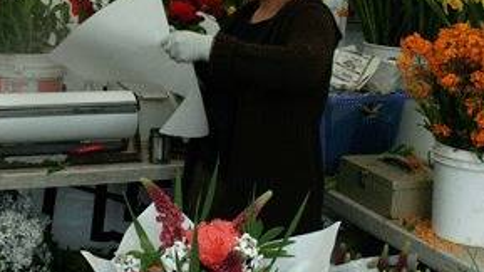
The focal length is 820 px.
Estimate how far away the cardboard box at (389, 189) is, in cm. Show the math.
Opposite edges: (337, 173), (430, 199)
True size ≈ 23.1 cm
Apparent size = √((430 − 337)² + (199 − 173)²) = 97 px
Distance = focal length × true size / apparent size = 820 × 23.1 / 97 = 195.3 cm
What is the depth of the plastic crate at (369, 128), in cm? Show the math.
Opposite edges: (323, 131), (398, 131)
True size ≈ 21.3 cm
Apparent size = 398 − 323 = 75 px
Distance = focal length × true size / apparent size = 820 × 21.3 / 75 = 232.9 cm
